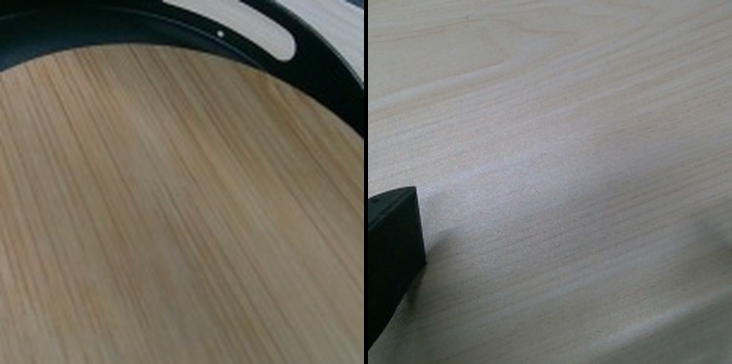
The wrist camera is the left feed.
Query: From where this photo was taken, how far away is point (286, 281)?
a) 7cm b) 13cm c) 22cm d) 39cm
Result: a
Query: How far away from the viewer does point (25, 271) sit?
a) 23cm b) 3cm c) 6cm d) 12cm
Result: c
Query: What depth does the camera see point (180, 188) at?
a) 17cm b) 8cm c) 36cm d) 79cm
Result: b
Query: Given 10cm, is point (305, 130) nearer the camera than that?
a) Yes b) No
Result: a
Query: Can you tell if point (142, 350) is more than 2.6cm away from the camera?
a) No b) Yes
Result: b
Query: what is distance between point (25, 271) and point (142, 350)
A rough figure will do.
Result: 2cm
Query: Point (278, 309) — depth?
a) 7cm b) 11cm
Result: a
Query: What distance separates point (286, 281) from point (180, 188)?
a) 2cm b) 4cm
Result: a
